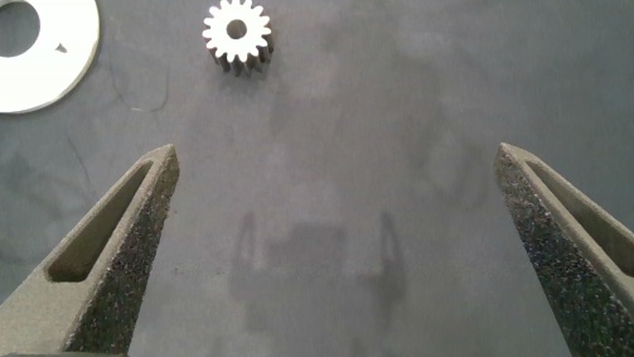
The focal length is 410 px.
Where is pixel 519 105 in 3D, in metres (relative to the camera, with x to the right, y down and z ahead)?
(0.158, -0.057, 0.325)

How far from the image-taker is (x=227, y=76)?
0.322 metres

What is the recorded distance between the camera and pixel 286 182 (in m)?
0.315

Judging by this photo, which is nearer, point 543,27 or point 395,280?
point 395,280

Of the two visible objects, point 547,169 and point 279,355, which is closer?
point 547,169

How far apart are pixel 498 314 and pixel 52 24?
415 mm

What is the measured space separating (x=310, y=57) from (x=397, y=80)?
0.233 ft

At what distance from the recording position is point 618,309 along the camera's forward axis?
0.078m

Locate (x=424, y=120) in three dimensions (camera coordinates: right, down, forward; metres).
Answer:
(0.083, -0.045, 0.322)

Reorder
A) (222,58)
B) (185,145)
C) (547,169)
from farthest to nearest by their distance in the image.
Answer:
(185,145), (222,58), (547,169)

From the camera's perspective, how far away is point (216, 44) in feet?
0.949

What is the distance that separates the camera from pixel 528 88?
327 millimetres

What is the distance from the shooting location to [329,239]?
1.021 feet

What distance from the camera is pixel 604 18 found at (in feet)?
1.099

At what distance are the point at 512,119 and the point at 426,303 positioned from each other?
0.514 feet

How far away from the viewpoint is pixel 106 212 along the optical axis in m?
0.092

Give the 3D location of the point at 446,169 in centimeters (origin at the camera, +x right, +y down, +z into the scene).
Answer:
(9.9, -0.7, 31.9)

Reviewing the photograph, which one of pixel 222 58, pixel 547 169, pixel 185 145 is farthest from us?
pixel 185 145

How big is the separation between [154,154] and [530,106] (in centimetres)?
30.3

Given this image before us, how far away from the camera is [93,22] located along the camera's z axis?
1.049 ft

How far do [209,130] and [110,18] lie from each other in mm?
127

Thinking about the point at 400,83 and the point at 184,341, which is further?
the point at 400,83

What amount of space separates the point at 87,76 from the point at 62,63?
21mm
